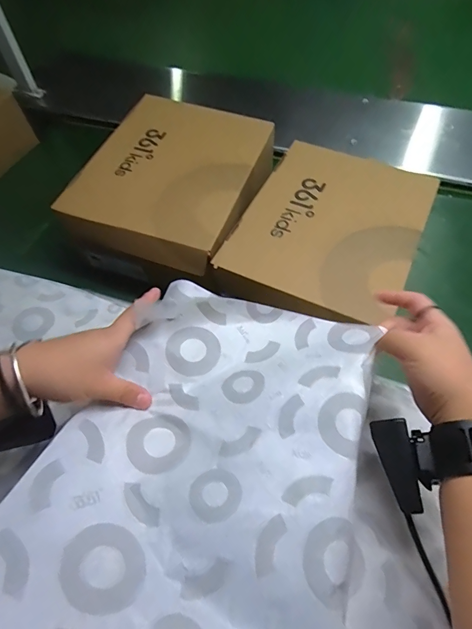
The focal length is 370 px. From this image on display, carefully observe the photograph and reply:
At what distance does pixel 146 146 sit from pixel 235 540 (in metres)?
0.543

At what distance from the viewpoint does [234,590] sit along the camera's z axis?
0.222 metres

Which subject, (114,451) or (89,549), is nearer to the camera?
(89,549)

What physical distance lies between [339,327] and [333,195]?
262 millimetres

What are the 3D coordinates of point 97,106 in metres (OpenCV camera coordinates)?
(-0.370, -0.558, 0.983)

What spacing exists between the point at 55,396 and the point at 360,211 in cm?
43.3

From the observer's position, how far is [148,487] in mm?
258

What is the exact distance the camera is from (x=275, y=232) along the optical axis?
19.73 inches

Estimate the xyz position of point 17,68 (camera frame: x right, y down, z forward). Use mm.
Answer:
(-440, -497, 740)

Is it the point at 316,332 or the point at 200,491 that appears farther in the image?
the point at 316,332

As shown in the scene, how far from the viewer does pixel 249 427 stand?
28.3 centimetres

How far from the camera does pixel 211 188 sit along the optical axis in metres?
0.546

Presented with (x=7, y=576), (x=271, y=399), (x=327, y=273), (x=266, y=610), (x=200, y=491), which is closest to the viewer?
(x=7, y=576)

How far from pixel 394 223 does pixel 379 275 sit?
0.277 ft

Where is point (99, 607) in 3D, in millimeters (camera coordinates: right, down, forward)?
(-73, 156, 195)

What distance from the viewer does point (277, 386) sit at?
0.299 m

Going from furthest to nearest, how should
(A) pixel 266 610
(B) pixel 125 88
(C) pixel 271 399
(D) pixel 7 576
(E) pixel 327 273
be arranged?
(B) pixel 125 88 → (E) pixel 327 273 → (C) pixel 271 399 → (A) pixel 266 610 → (D) pixel 7 576

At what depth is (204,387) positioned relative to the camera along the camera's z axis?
310mm

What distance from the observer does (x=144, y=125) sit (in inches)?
22.58

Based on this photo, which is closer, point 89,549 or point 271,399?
point 89,549

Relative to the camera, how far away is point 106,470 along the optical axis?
0.851 ft

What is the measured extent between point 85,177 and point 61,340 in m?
0.344

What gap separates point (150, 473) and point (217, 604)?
0.090 meters
